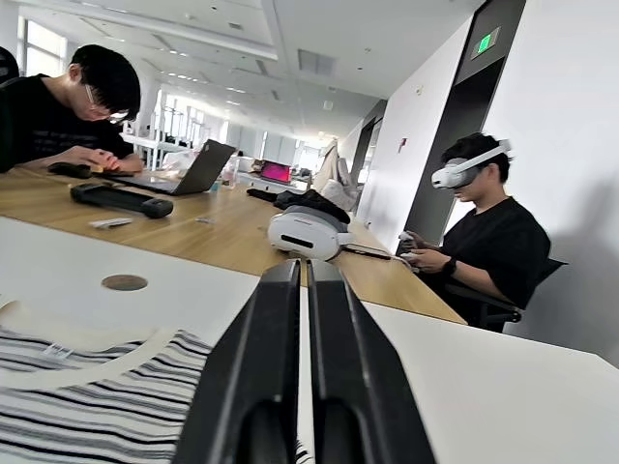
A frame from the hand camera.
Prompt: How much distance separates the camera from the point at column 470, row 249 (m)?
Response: Maybe 1.065 m.

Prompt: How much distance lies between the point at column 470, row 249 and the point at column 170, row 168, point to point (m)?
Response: Roughly 1.429 m.

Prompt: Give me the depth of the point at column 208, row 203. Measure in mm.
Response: Approximately 1011 mm.

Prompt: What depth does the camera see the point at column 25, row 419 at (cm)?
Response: 18.1 cm.

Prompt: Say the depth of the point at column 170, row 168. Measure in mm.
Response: Approximately 1506 mm.

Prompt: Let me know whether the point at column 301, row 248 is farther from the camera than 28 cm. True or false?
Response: True.

